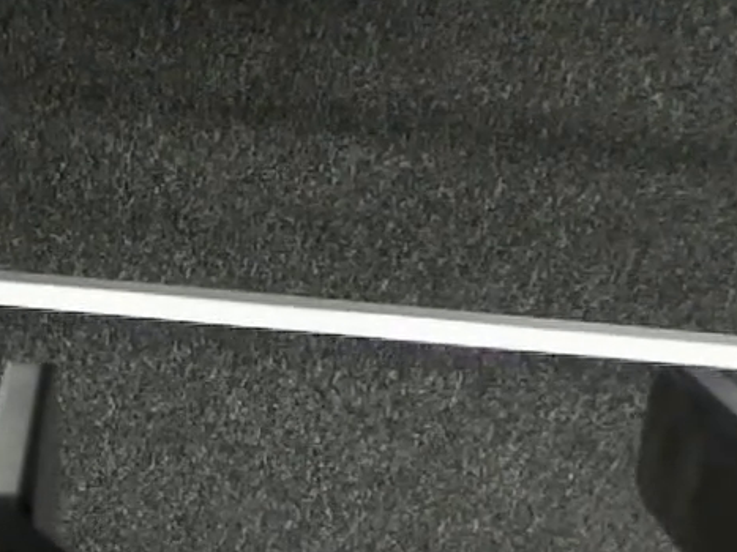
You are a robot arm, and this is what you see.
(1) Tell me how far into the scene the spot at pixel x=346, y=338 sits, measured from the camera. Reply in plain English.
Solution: The spot at pixel x=346, y=338 lies at roughly 128.1 centimeters from the camera.
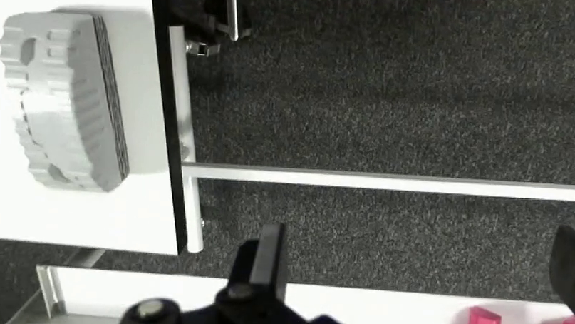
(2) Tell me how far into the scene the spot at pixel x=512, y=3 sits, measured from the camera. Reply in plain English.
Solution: The spot at pixel x=512, y=3 lies at roughly 100.3 centimeters from the camera.
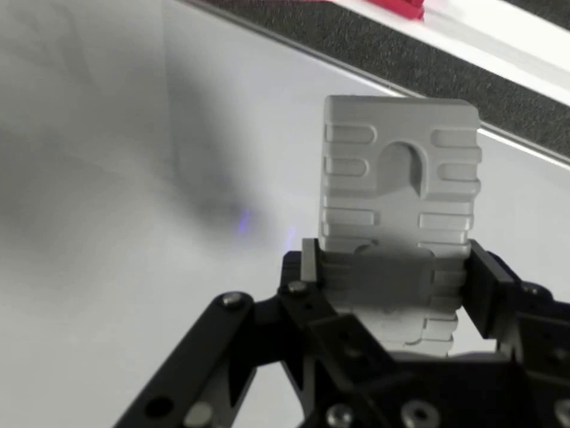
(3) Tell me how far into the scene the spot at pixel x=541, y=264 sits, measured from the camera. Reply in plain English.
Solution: The spot at pixel x=541, y=264 lies at roughly 65.1 centimeters from the camera.
